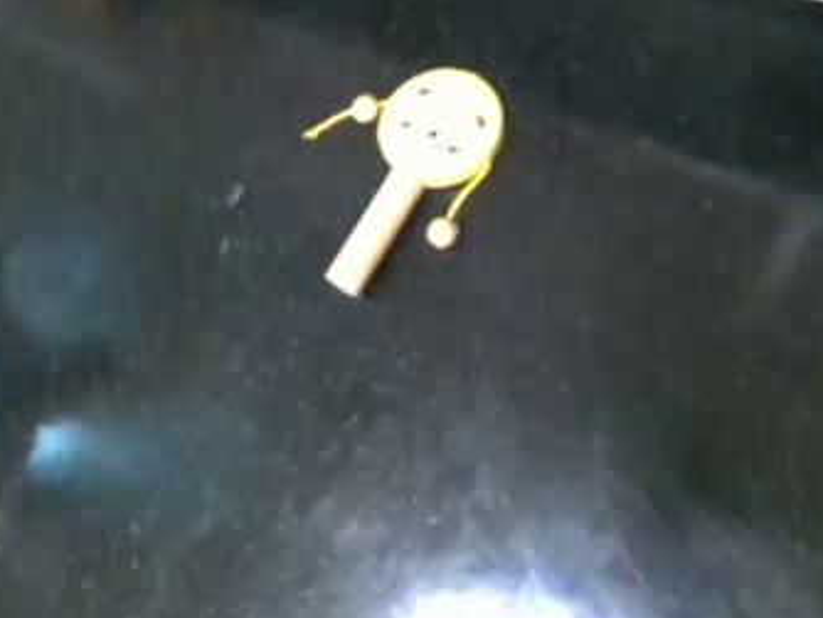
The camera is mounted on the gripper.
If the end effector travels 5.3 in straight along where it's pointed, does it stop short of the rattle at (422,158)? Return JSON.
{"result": true}
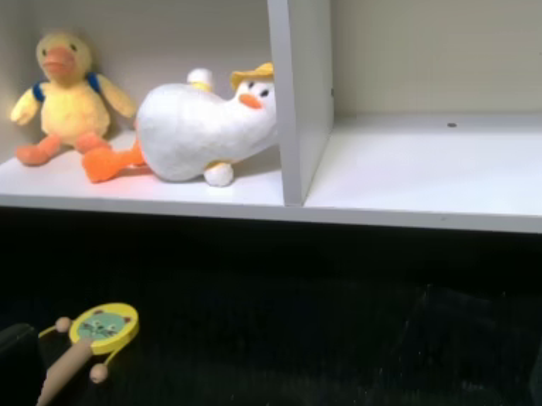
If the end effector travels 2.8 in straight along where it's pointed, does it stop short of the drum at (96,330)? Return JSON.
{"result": true}
